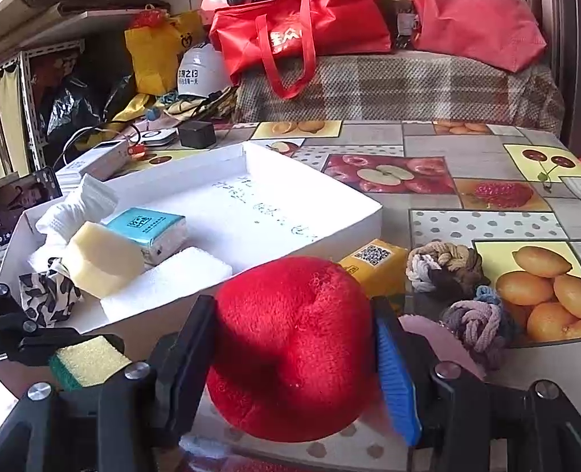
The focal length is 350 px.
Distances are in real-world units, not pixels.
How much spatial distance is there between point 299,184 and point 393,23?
66.4 centimetres

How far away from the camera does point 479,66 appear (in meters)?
0.547

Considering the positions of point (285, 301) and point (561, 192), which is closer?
point (285, 301)

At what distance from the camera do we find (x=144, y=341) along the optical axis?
191 millimetres

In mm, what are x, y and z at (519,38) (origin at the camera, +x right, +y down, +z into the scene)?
(425, -357, 471)

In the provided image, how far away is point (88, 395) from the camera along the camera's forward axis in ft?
0.234

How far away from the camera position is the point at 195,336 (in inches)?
3.70

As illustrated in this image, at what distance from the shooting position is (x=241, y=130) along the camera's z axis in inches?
24.82

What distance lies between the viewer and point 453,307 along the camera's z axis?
7.05 inches

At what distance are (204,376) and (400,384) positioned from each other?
54 millimetres

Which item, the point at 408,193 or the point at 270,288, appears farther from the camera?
the point at 408,193

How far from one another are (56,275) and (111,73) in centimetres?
111.4

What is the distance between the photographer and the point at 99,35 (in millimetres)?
1024

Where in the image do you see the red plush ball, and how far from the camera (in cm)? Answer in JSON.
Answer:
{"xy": [297, 349], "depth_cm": 9.8}

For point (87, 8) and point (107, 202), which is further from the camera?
point (87, 8)

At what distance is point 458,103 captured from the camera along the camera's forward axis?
60.6 cm

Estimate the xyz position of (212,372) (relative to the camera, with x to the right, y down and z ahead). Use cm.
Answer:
(-2.5, 4.5, 10.7)

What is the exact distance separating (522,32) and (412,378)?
689mm
